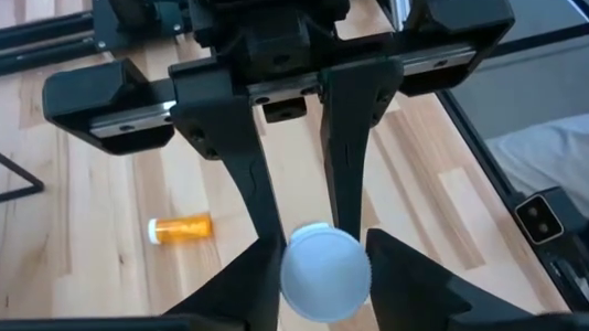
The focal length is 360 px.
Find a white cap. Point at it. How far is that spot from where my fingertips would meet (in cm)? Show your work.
Where the fingertips would meet: pixel (321, 248), depth: about 11.0 cm
White cap: pixel (325, 273), depth: about 9.5 cm
Ahead = object depth - fingertip depth = 9.5 - 11.0 = -1.5 cm
Right of the fingertips: about 0.0 cm
Down from the fingertips: about 0.4 cm
Total distance = sqrt(ahead^2 + right^2 + down^2) = sqrt((-1.5)^2 + 0.0^2 + 0.4^2) = 1.6 cm
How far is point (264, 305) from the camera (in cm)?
7.4
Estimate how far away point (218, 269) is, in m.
0.37
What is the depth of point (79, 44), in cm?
50.5
